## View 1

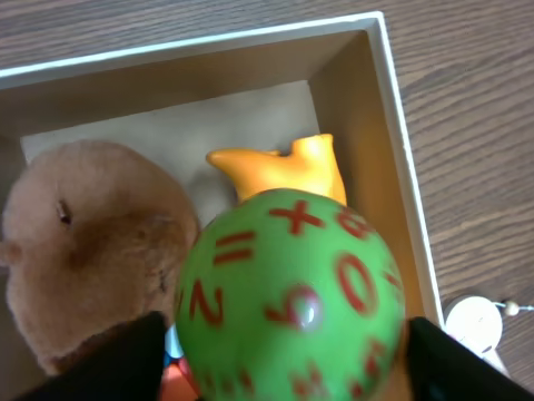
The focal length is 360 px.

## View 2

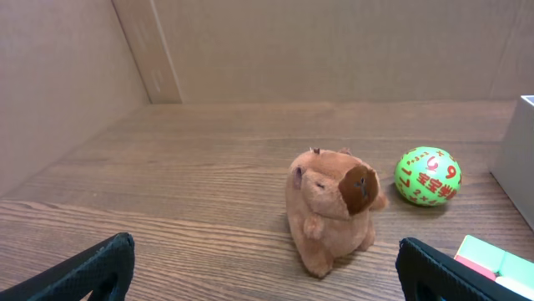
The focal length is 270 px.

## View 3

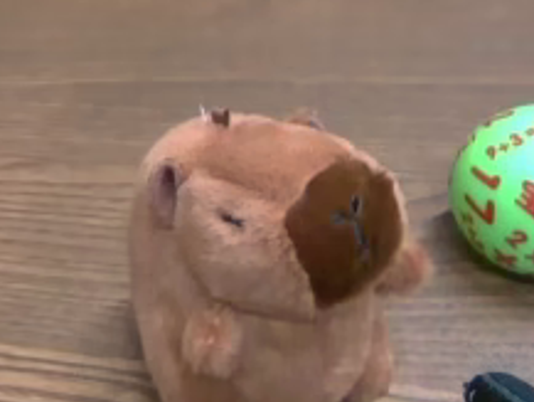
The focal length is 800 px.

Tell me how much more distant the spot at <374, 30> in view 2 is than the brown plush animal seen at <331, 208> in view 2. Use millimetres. Relative to the camera, the spot at <374, 30> in view 2 is deeper than the brown plush animal seen at <331, 208> in view 2 by 283 mm.
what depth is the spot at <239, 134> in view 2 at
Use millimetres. The spot at <239, 134> in view 2 is at a depth of 513 mm.
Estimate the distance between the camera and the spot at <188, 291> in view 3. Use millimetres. The spot at <188, 291> in view 3 lies at roughly 242 mm from the camera.
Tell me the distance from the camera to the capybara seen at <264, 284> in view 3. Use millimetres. The distance between the lens and the capybara seen at <264, 284> in view 3 is 225 mm.
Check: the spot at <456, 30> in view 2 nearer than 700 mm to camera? yes
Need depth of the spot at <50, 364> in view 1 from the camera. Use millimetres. The spot at <50, 364> in view 1 is at a depth of 131 mm.
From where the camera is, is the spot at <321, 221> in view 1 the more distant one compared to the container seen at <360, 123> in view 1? no
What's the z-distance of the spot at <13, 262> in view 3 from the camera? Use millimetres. Relative to the camera, the spot at <13, 262> in view 3 sits at a depth of 345 mm.
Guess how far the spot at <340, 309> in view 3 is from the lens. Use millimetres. The range from the camera to the spot at <340, 309> in view 3 is 238 mm.
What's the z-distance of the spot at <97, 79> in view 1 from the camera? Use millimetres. From the lens, the spot at <97, 79> in view 1 is about 147 mm away.
